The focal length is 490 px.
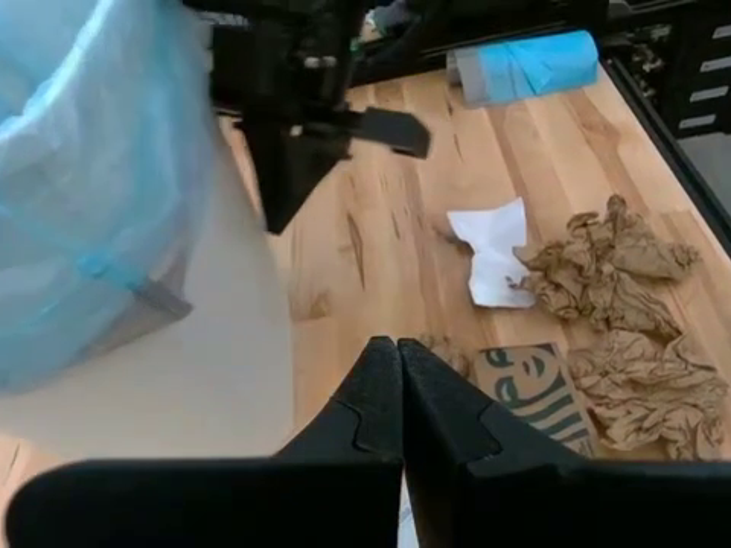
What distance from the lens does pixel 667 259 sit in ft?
1.250

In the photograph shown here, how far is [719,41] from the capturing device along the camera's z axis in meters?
0.619

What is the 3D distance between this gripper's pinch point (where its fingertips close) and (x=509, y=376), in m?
0.256

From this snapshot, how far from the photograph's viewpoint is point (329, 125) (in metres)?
0.319

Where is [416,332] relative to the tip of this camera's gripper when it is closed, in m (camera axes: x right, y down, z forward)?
(0.033, 0.028, 0.293)

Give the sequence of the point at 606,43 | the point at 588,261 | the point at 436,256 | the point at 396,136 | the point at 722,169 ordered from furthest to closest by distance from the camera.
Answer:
1. the point at 722,169
2. the point at 606,43
3. the point at 436,256
4. the point at 588,261
5. the point at 396,136

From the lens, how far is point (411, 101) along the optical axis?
60.3 cm

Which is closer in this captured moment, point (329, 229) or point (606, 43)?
point (329, 229)

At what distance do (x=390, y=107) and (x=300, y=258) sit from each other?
0.244 meters

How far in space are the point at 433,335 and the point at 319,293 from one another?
0.371 feet

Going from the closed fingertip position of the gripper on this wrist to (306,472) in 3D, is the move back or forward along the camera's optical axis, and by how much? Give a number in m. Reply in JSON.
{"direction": "back", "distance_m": 0.075}

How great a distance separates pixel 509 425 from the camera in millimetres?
68

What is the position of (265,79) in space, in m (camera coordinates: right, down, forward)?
(-0.057, -0.110, 0.280)

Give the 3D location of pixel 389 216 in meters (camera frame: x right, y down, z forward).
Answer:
(0.023, -0.056, 0.490)

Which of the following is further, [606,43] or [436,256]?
[606,43]

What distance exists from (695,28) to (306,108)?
562mm

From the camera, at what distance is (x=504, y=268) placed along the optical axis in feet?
1.381

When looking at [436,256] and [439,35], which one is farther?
[439,35]

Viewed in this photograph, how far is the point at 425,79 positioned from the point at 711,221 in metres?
0.362

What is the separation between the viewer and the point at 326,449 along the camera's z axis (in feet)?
0.196

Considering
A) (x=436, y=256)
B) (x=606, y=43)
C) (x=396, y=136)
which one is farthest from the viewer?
(x=606, y=43)

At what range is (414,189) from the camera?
1.661ft

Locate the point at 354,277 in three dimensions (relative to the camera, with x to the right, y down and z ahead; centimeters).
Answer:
(-1.1, 0.4, 45.0)

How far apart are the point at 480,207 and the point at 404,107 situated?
0.197 m

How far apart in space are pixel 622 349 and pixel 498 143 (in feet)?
0.876

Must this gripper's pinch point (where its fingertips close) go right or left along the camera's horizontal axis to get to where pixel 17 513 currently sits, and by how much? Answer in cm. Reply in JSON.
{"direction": "left", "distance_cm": 3.3}

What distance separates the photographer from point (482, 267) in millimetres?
424
